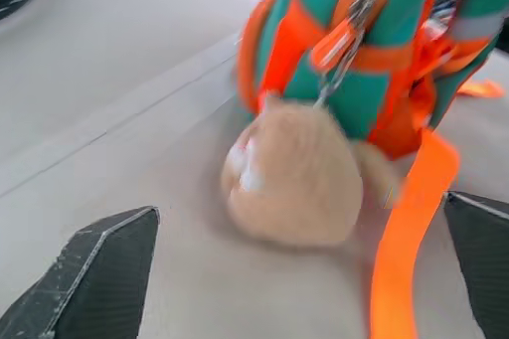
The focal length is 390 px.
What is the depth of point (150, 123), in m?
0.276
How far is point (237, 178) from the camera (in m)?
0.198
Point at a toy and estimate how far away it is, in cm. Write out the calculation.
Location: (294, 172)
Opposite edges: (240, 135), (354, 226)
Span in pixels = √((354 - 240)² + (226 - 135)²) = 146 px
True span ≈ 7.5 cm
Distance = focal length · true span / span in pixels = 390 · 7.5 / 146 = 20.0 cm
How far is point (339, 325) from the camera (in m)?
0.191
